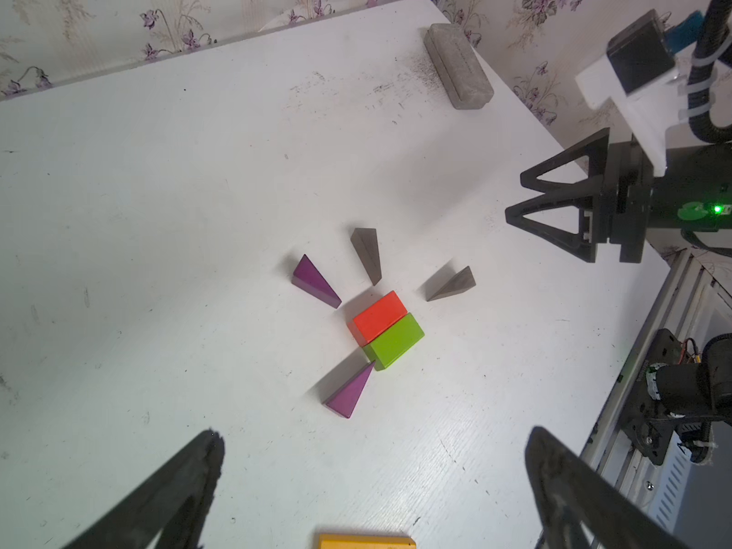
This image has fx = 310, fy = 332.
**So how far away from us is the spot at [99, 130] in this picture? Reply in plain English.**
The spot at [99, 130] sits 35 centimetres from the camera.

**Depth ordering question: the spot at [426, 427] in front of the spot at [662, 335] relative to the camera? (Y/N)**
Y.

**distance from the spot at [99, 130] to the spot at [15, 253]? Reply in plain English.**
A string stretched from the spot at [99, 130] to the spot at [15, 253] would measure 14 centimetres.

**How much further away from here is the spot at [694, 352] than the spot at [412, 366]? Reply in plain English.**
Relative to the camera, the spot at [694, 352] is deeper than the spot at [412, 366] by 13 centimetres.

**Guess how far the spot at [143, 293] is from the lens. Reply in plain English.**
The spot at [143, 293] sits 31 centimetres from the camera.

